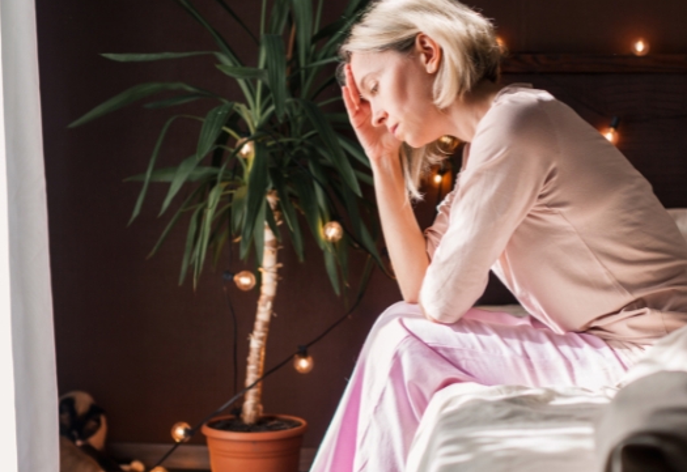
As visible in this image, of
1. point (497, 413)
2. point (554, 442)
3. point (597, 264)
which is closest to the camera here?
point (554, 442)

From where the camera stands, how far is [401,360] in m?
1.55

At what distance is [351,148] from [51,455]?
115 cm

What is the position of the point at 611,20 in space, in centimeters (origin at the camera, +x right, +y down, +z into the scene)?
(90, -73, 282)

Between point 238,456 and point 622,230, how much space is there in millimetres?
1301

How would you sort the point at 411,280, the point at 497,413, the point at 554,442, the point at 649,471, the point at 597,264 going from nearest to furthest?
the point at 649,471, the point at 554,442, the point at 497,413, the point at 597,264, the point at 411,280

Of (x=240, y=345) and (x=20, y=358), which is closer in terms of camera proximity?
(x=20, y=358)

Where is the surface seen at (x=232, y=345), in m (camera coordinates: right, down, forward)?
(-0.39, 0.39, 2.97)

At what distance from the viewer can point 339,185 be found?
8.35 ft

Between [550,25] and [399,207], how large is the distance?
1142mm

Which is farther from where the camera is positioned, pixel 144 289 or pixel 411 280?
pixel 144 289

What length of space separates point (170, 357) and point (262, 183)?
3.30 ft

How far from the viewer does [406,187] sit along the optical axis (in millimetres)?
2173

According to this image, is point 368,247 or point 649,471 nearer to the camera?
point 649,471

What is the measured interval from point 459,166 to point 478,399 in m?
1.73

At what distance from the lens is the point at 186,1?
249 cm

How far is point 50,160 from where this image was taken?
2994 millimetres

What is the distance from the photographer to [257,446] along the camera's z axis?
7.76ft

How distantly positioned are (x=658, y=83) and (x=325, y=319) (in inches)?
53.7

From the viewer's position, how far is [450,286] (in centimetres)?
164

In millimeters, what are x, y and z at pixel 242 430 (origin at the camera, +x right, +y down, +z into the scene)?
(-293, 568, 2456)

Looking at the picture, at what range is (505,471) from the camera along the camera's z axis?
2.40 feet

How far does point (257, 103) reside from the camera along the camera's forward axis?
247cm
